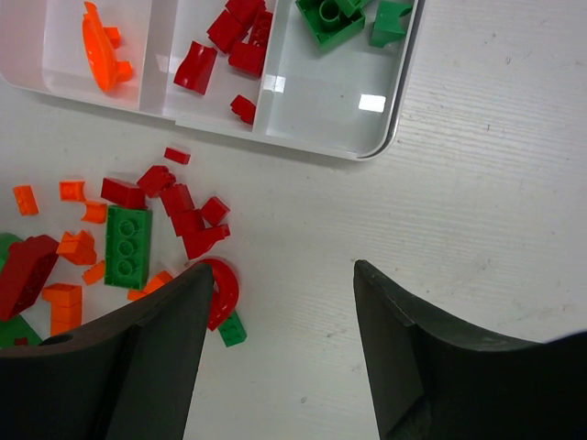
If you covered the half of the photo that doesn't show the small green studded brick at (388, 31), which half would stay visible, right or left?
(A) right (B) left
-> (A)
If the small green studded brick at (388, 31) were slid left in the camera's view with the gripper held still, would the two get closer?
(A) yes (B) no
-> (A)
